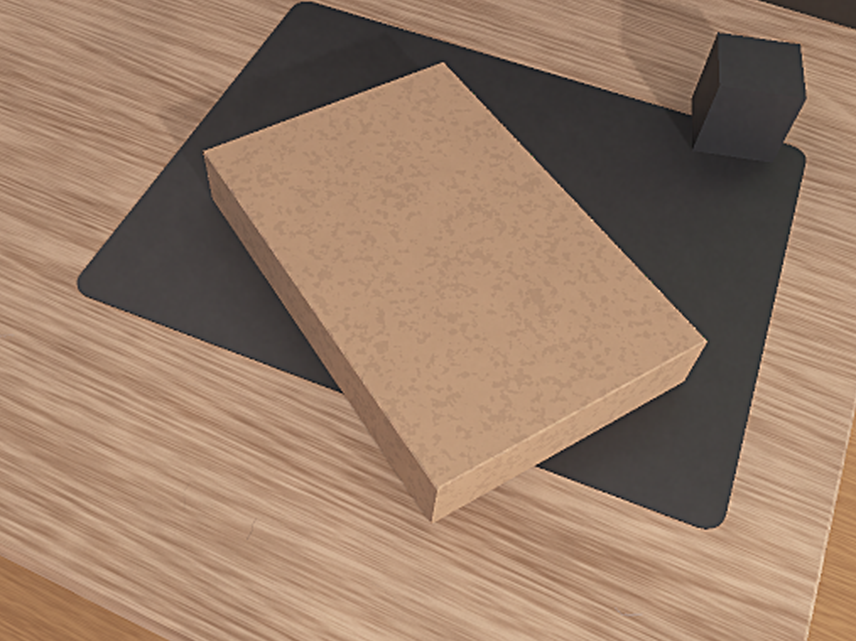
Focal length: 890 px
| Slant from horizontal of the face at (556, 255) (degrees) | 0 |
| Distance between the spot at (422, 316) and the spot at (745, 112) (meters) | 0.22 |
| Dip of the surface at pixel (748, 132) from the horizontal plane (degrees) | 90 |
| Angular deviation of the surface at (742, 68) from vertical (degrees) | 90 |
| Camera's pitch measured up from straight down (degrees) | 36 |
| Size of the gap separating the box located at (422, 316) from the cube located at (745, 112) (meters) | 0.11 |
